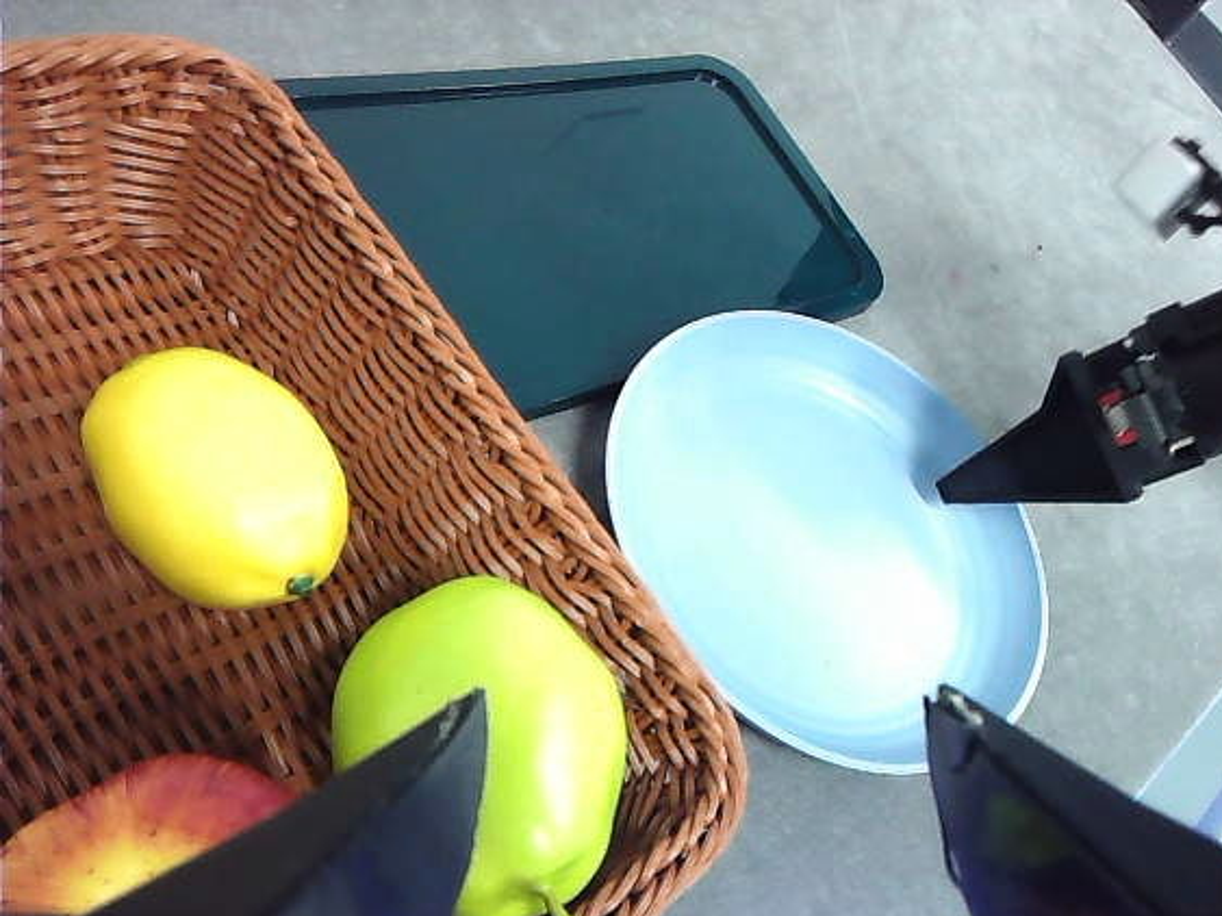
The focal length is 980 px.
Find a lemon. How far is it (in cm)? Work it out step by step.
Pixel: (213, 480)
Edge pixels: (136, 358), (296, 598)
Apparent span = √((296 − 136)² + (598 − 358)²) = 288 px
Real span ≈ 7.5 cm
Distance from the camera = focal length × real span ÷ apparent span = 980 × 7.5 ÷ 288 = 25.5 cm
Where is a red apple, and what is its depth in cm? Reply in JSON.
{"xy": [120, 834], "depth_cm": 19.0}
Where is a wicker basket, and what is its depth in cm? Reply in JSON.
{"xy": [153, 196], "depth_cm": 32.0}
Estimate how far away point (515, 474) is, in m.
0.287
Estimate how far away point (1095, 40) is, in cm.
79.5
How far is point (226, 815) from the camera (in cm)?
19.9
